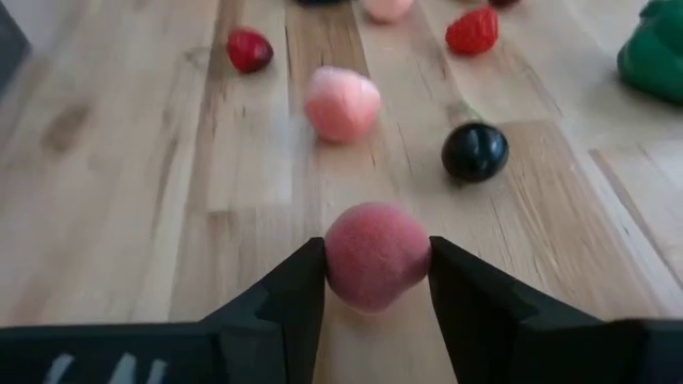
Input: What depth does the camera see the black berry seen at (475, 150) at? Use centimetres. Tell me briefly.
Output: About 13.2 cm.
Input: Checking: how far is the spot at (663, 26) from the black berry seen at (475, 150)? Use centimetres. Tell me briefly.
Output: roughly 11.1 cm
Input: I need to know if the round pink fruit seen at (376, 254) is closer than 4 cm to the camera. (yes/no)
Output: no
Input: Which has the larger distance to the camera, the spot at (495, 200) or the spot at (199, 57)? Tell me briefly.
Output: That would be the spot at (199, 57).
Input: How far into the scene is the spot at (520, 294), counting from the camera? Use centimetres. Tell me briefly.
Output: The spot at (520, 294) sits about 6.7 cm away.
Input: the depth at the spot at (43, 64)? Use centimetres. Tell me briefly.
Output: The depth is 19.6 cm.
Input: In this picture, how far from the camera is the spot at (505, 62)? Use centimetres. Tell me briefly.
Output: That's 19.2 cm.
